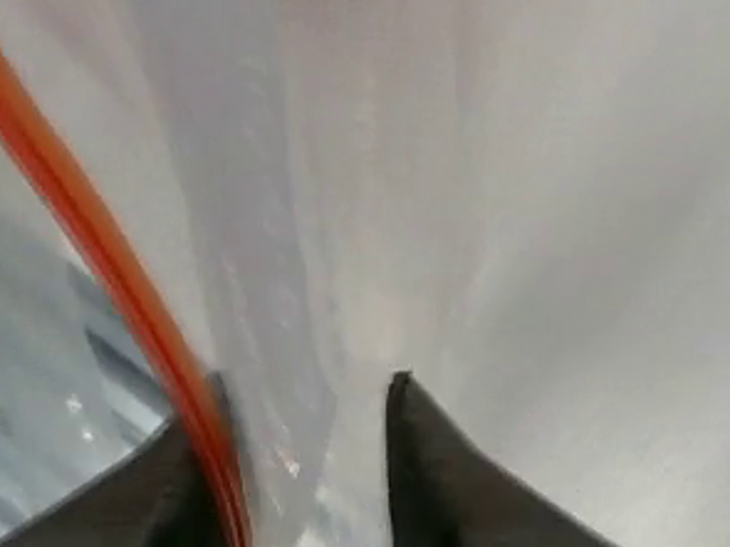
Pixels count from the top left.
Prompt: What depth would a depth sensor at the camera report for the surface at <463, 132> (cm)?
Response: 40.7 cm

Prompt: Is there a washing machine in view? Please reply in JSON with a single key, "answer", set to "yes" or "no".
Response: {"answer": "no"}

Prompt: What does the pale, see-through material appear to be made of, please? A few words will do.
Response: Thin clear plastic, it seems

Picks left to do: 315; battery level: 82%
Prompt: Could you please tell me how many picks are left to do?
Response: There are 315 picks left to do.

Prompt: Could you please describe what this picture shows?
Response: It is a blurry close-up of pale, translucent, film-like material with a curved orange-red strip on the left and two dark gripper fingertips at the bottom.

